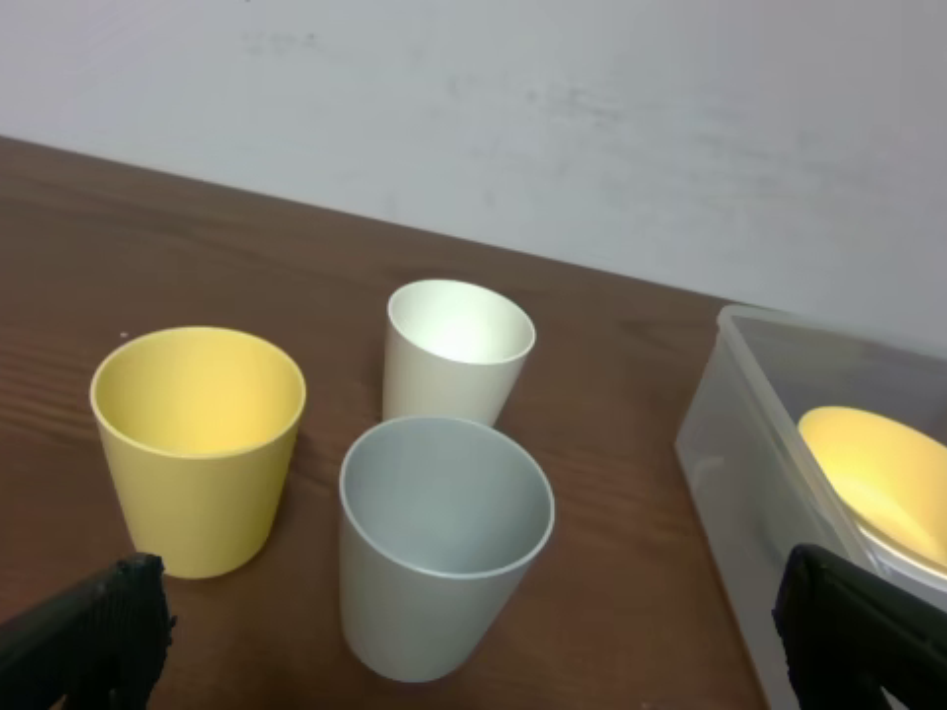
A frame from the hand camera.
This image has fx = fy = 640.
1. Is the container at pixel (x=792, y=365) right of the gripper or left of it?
Right.
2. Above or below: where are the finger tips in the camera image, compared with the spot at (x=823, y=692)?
Above.
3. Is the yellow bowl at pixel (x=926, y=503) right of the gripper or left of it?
Right.
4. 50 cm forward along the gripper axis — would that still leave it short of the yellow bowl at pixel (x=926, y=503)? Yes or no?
No.
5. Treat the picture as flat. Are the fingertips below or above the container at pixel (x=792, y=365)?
Below.
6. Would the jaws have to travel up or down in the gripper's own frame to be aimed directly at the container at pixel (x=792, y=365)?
Down.
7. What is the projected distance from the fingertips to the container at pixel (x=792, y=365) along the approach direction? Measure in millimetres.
267 mm.
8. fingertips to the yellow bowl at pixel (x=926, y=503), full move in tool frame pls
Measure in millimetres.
Right by 261 mm; down by 158 mm; forward by 212 mm.
